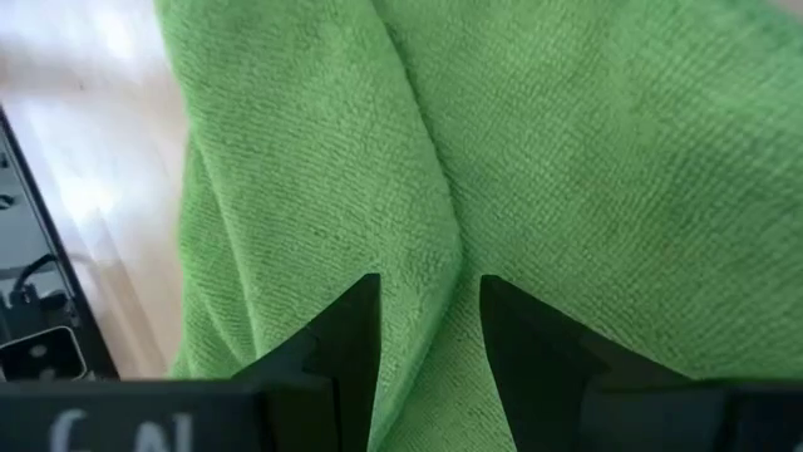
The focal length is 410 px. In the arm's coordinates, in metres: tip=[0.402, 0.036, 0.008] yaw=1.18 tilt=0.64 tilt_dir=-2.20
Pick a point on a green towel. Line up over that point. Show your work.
Green towel: at (547, 143)
Going straight down, the gripper lands at: (450, 290)
Error right in the image: about 0.023 m
Error up in the image: about 0.040 m
Image right, in the arm's axes = (cos(yaw), sin(yaw)) = (cos(1.18), sin(1.18)) = (0.381, 0.925)
Image up, in the arm's axes = (-sin(yaw), cos(yaw)) = (-0.925, 0.381)
Move = error right * image right + error up * image up = 0.023 * (0.381, 0.925) + 0.040 * (-0.925, 0.381) = (-0.028, 0.037) m
Goal = tip + move = (0.402, 0.036) + (-0.028, 0.037) = (0.374, 0.073) m
Distance to move = sqrt((-0.028)^2 + 0.037^2) = 0.046 m
Lined up before moving (within 0.02 m)? 0.046 >= 0.02, so no
